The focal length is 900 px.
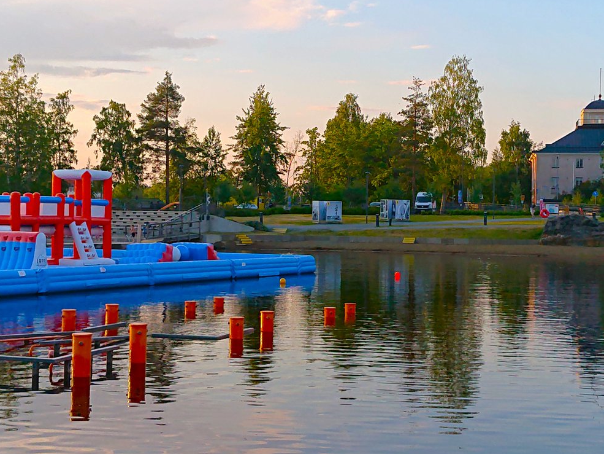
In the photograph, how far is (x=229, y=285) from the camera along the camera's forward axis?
132 feet

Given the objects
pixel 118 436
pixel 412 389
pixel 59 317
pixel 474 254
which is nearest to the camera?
pixel 118 436

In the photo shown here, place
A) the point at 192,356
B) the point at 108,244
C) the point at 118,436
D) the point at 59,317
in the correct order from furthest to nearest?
1. the point at 108,244
2. the point at 59,317
3. the point at 192,356
4. the point at 118,436

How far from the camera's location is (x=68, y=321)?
71.9ft

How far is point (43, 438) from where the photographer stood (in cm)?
1246

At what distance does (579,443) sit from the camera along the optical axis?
490 inches

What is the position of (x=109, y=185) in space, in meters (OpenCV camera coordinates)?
(-9.10, -1.97, 42.82)

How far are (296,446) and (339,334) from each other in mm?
11456

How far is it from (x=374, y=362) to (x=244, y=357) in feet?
9.23

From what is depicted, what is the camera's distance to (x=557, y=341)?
887 inches

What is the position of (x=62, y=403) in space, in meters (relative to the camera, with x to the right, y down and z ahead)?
(-3.85, 2.85, 14.63)

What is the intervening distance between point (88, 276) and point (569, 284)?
69.2 feet

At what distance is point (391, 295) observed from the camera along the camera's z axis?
1367 inches

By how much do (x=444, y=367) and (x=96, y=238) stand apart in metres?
48.7

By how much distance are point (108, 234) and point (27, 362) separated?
2344 cm

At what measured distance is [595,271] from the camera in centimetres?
4984

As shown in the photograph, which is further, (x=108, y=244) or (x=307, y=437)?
(x=108, y=244)

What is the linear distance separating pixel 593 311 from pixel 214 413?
62.2ft

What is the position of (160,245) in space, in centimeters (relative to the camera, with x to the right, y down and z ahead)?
(-687, 89, 4390)

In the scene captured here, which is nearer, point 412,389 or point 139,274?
point 412,389

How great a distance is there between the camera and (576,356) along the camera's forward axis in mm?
20224

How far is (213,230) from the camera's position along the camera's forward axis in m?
77.9

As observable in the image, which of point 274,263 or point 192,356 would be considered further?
point 274,263
